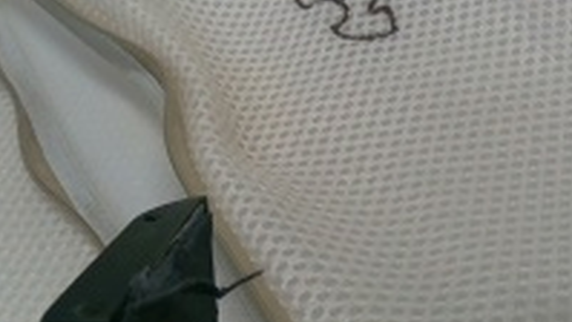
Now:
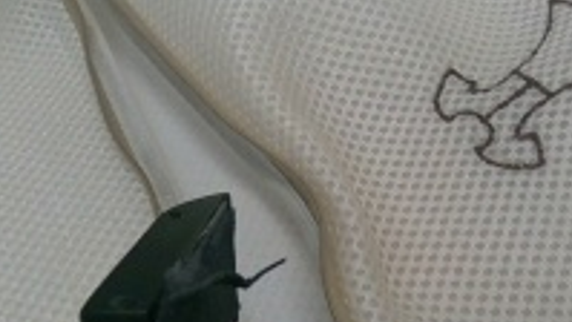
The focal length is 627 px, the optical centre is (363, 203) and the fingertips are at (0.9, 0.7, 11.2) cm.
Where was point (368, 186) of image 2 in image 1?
[228, 72]
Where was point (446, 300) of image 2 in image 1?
[300, 157]
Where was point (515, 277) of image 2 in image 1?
[371, 130]
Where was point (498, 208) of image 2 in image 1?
[352, 73]
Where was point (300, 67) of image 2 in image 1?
out of view
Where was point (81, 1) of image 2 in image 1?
out of view
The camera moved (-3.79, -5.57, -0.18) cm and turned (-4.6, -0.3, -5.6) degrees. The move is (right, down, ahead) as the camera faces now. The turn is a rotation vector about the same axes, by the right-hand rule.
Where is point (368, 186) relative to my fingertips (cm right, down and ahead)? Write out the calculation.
Same point in image 1: (228, 72)
Lens distortion: small
Without the rotation = (228, 72) rotated by (4.6, 0.3, 5.6) degrees = (245, 6)
Disparity in y = 6 - 186 = -180 px
Pixels from centre = 6 - 203 = -197 px
Depth = (focal length · move down - pixels from centre · move ahead) / disparity = (627 · (-5.57) - (-197) · (-0.18)) / (-180) = (-3492.39 - 35.46) / (-180) = -3527.85 / (-180) = 19.6 cm
Right of the camera = (x - centre x) · depth / focal length = (368 - 363) · 19.6 / 627 = 0.2 cm
Down from the camera = (y - centre y) · depth / focal length = (186 - 203) · 19.6 / 627 = -0.5 cm
From the fingertips = (right, down, depth) - fingertips = (0.2, -0.5, 19.6) - (0.9, 0.7, 11.2) = (-0.7, -1.2, 8.4) cm
Between the fingers? no
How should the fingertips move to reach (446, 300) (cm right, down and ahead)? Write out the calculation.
Same point in image 1: (300, 157)
Lens distortion: small
Without the rotation = (300, 157) rotated by (4.6, 0.3, 5.6) degrees = (310, 100)
Disparity in y = 100 - 300 = -200 px
Pixels from centre = 100 - 203 = -103 px
Depth = (focal length · move down - pixels from centre · move ahead) / disparity = (627 · (-5.57) - (-103) · (-0.18)) / (-200) = (-3492.39 - 18.54) / (-200) = -3510.93 / (-200) = 17.6 cm
Right of the camera = (x - centre x) · depth / focal length = (446 - 363) · 17.6 / 627 = 2.3 cm
Down from the camera = (y - centre y) · depth / focal length = (300 - 203) · 17.6 / 627 = 2.7 cm
From the fingertips = (right, down, depth) - fingertips = (2.3, 2.7, 17.6) - (0.9, 0.7, 11.2) = (1.4, 2.0, 6.4) cm
Between the fingers? no
